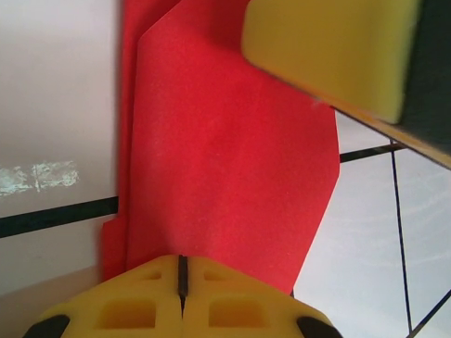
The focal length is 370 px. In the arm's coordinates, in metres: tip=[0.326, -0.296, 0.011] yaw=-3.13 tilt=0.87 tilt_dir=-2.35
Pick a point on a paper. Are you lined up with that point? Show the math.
Paper: pixel (225, 149)
Going straight down, the gripper lands at: (170, 271)
Offset right in the image ≈ 0.016 m
Offset up in the image ≈ 0.034 m
Image right, in the arm's axes = (cos(yaw), sin(yaw)) = (cos(-3.13), sin(-3.13)) = (-1.000, -0.012)
Image up, in the arm's axes = (-sin(yaw), cos(yaw)) = (0.012, -1.000)
Move = offset right × image right + offset up × image up = 0.016 × (-1.000, -0.012) + 0.034 × (0.012, -1.000) = (-0.016, -0.034) m
Target = tip + move = (0.326, -0.296) + (-0.016, -0.034) = (0.310, -0.330) m
Length of the move = √((-0.016)² + (-0.034)²) = 0.038 m
Lined up (within 0.02 m)? 0.038 ≥ 0.02, so no
